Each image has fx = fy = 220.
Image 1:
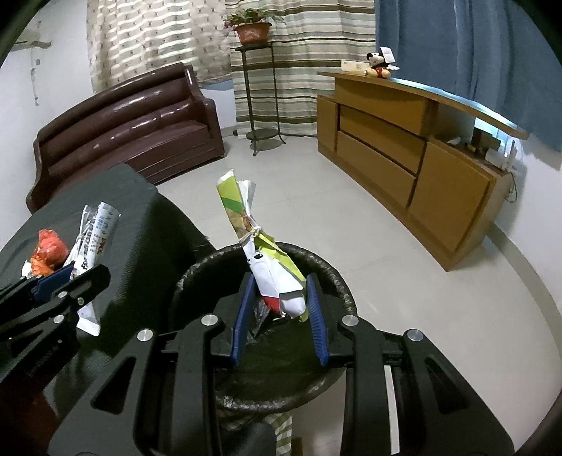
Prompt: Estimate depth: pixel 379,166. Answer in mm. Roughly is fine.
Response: 987 mm.

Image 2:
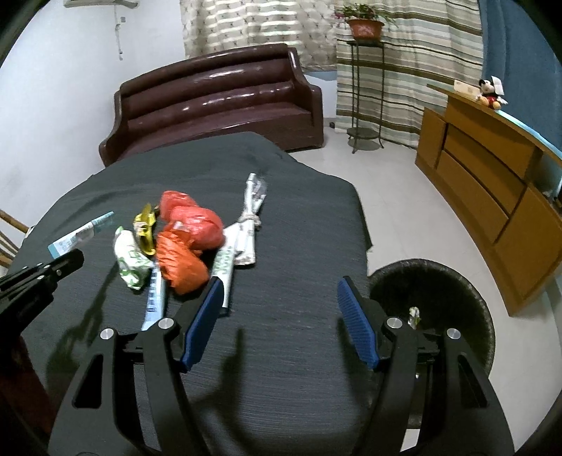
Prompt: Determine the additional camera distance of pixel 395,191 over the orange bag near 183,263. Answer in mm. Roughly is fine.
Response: 1037 mm.

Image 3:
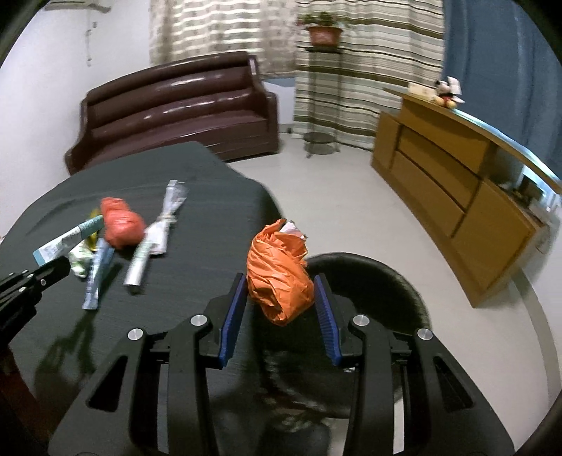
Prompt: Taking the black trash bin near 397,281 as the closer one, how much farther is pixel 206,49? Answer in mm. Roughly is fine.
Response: 1155 mm.

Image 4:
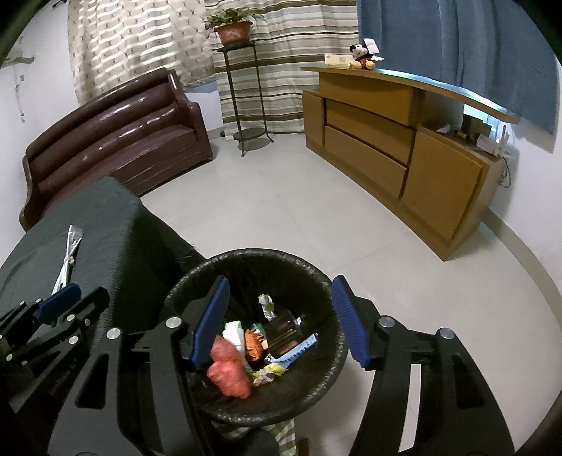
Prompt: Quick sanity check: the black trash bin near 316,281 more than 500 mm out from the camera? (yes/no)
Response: No.

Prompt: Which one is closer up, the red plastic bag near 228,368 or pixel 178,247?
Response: The red plastic bag near 228,368.

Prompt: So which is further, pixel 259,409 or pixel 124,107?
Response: Pixel 124,107.

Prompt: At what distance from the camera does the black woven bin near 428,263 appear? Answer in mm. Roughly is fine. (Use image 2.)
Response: 264 mm.

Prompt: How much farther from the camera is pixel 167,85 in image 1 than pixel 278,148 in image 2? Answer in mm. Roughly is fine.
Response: 1065 mm.

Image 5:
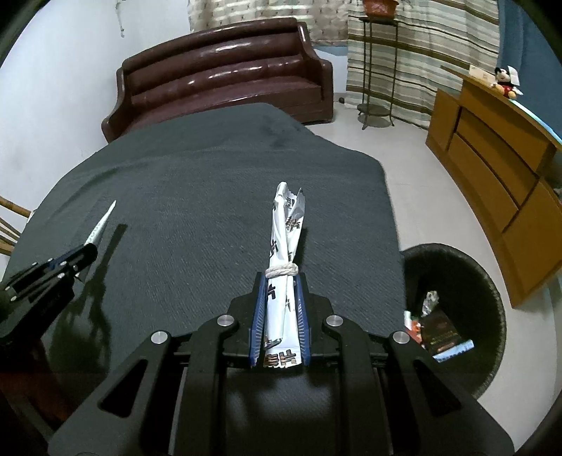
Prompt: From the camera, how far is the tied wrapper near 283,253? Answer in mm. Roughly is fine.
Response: 123 mm.

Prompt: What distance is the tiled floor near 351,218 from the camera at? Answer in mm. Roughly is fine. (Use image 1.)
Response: 1044 mm.

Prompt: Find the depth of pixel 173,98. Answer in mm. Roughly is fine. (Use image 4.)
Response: 1546 mm.

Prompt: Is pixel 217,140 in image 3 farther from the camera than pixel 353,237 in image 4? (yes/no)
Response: Yes.

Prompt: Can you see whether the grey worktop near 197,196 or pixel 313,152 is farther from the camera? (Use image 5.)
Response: Pixel 313,152.

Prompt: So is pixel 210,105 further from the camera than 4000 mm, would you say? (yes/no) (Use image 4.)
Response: No.

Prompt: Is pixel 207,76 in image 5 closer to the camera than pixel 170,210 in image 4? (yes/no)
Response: No.

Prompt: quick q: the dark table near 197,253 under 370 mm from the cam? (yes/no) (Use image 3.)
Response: Yes.

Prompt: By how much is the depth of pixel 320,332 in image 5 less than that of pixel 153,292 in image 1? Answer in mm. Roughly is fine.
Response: 128 mm.

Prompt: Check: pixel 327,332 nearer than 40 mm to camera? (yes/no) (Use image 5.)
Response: No.

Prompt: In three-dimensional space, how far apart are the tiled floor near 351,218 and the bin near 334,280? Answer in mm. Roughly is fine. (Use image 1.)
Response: 838 mm.

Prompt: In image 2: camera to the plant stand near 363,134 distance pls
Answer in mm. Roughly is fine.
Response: 1558 mm.

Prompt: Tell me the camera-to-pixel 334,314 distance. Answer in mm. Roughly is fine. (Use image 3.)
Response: 81 mm.

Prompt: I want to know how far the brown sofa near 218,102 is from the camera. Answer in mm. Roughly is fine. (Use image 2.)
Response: 1599 mm.

